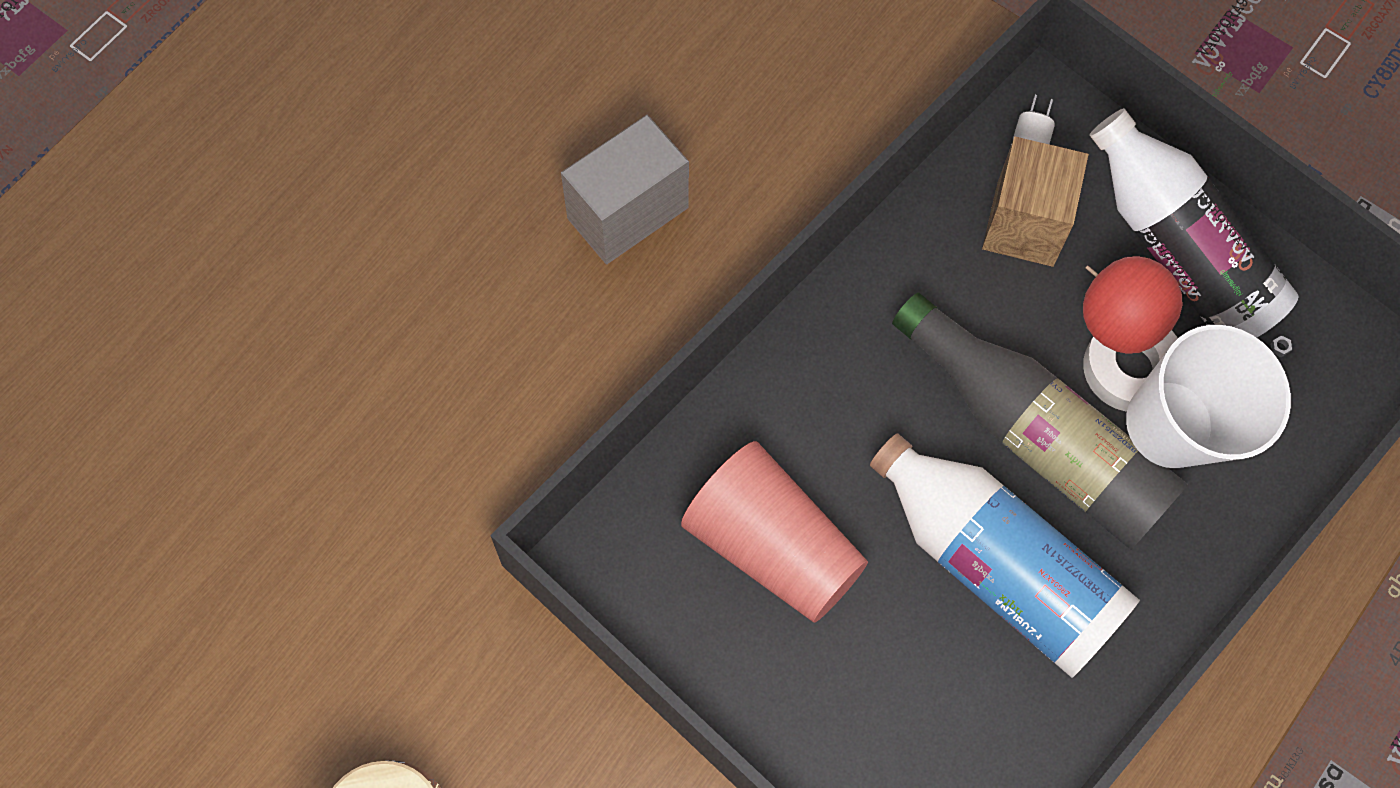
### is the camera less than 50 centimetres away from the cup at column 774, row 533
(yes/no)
No.

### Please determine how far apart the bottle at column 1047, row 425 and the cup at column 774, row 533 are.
Approximately 20.8 centimetres.

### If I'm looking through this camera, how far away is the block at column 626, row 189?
I'd say 118.8 centimetres.

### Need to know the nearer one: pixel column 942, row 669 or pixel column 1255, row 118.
Pixel column 942, row 669, it seems.

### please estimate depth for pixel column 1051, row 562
It's 109.3 centimetres away.

